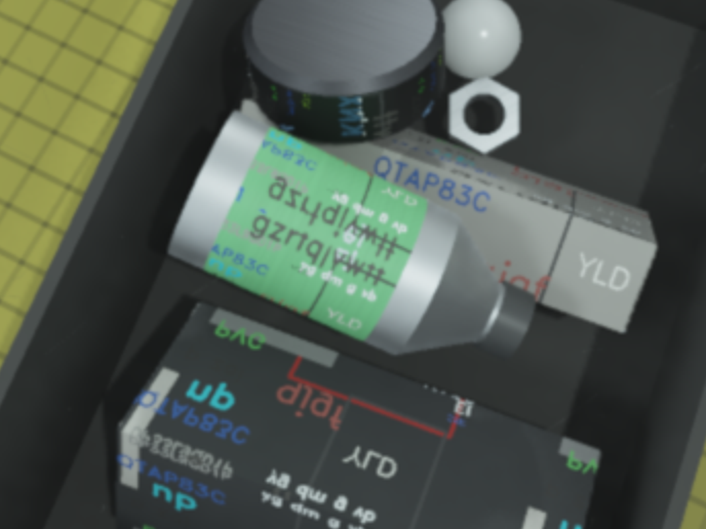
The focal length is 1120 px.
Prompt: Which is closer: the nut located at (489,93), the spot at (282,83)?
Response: spot at (282,83)

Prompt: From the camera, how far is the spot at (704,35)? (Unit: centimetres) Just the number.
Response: 57.8

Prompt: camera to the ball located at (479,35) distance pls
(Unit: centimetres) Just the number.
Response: 49.7

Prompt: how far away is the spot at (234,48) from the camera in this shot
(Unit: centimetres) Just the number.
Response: 54.8

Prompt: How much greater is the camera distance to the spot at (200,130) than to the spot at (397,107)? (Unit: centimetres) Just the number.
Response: 9.2

